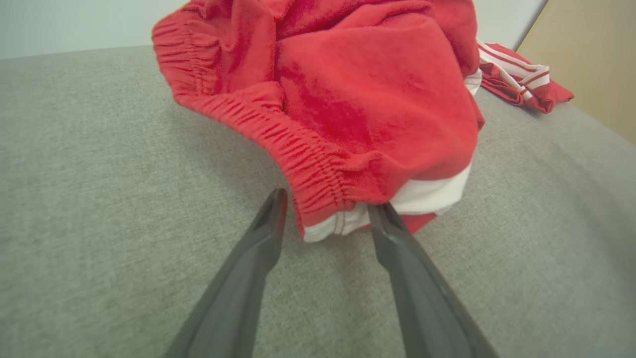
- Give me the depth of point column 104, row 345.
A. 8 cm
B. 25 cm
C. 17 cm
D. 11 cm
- A.
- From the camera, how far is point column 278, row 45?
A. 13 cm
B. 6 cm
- A.
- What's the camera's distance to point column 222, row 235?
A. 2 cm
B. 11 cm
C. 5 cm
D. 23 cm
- B.
